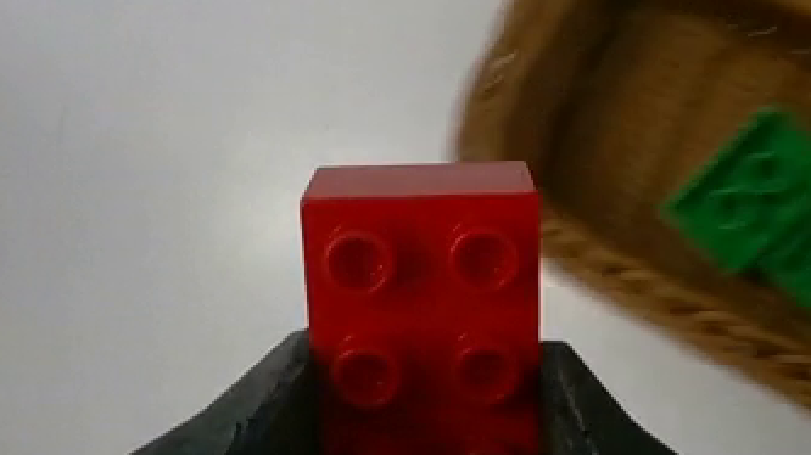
**If this were one lens of a stereo pair, which would show the larger disparity between left and right images: the green lego seen at (x=768, y=181) or the long red lego seen at (x=422, y=254)?
A. the long red lego
B. the green lego**
A

**Because of the green lego seen at (x=768, y=181), which side of the frame is the risky lane, right or left?
A. left
B. right**
B

**To crop away whatever lies beyond the long red lego seen at (x=422, y=254), on the side opposite the green lego seen at (x=768, y=181), which edge of the image would you trim, right or left?
A. left
B. right**
A

**After rotating the image 180 degrees, would the long red lego seen at (x=422, y=254) be shown lower than the green lego seen at (x=768, y=181)?
A. yes
B. no**
B

